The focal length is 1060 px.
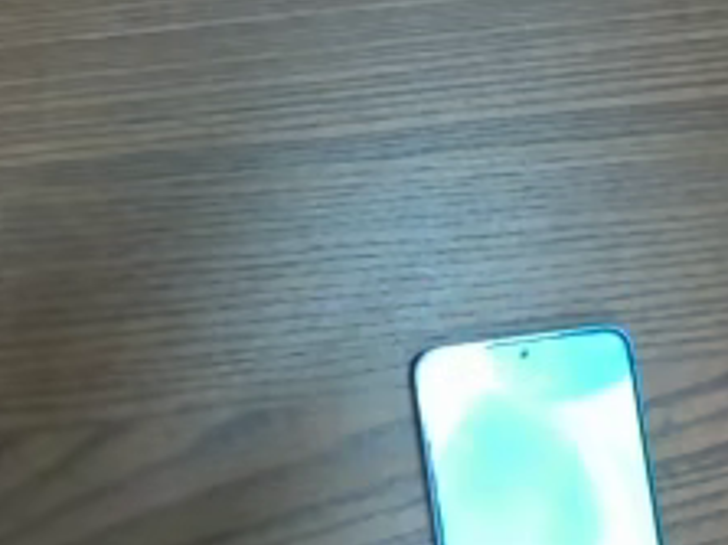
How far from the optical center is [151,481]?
1.165 feet

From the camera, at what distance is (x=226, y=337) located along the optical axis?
362 mm

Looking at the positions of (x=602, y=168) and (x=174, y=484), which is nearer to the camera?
(x=174, y=484)

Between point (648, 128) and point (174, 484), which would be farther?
point (648, 128)

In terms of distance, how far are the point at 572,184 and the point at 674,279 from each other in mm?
49

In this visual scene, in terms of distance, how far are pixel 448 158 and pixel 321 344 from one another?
79mm

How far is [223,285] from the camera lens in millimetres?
363

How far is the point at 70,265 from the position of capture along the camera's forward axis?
358 mm

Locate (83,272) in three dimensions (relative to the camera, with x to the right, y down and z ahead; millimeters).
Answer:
(-96, 0, 358)

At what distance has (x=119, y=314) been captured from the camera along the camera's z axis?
0.358 meters

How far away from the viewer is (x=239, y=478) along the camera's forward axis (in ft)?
1.175

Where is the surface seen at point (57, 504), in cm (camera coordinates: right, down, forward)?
(-10.2, 7.7, 35.1)

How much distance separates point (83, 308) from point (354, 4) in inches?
5.60

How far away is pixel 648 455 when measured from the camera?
36.6cm

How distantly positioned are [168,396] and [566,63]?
0.183 meters

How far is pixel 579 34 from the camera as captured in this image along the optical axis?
15.09 inches

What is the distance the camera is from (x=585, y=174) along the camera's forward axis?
1.245 ft

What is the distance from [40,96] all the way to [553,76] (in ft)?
0.592

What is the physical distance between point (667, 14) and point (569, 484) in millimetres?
172

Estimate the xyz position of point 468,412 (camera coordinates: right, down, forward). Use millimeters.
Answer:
(34, 47, 359)
